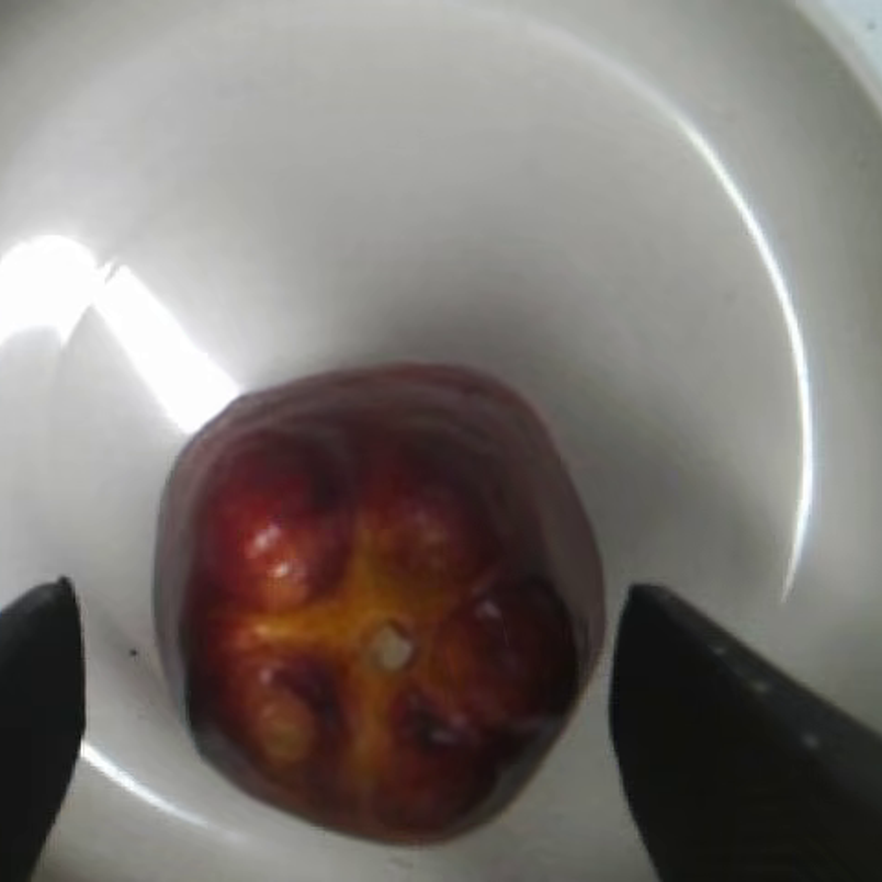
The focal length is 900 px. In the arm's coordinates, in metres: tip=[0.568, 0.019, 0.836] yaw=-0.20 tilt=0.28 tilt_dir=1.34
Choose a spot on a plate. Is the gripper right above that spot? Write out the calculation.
Plate: pixel (33, 315)
Where the gripper would land: (342, 649)
Error right in the image ≈ -0.059 m
Error up in the image ≈ 0.045 m
Image right, in the arm's axes = (cos(yaw), sin(yaw)) = (cos(-0.20), sin(-0.20)) = (0.980, -0.199)
Image up, in the arm's axes = (-sin(yaw), cos(yaw)) = (0.199, 0.980)
Move = error right × image right + error up × image up = -0.059 × (0.980, -0.199) + 0.045 × (0.199, 0.980) = (-0.049, 0.056) m
Goal = tip + move = (0.568, 0.019) + (-0.049, 0.056) = (0.519, 0.075) m
Distance to move = √((-0.049)² + 0.056²) = 0.074 m
Lined up (within 0.02 m)? 0.074 ≥ 0.02, so no
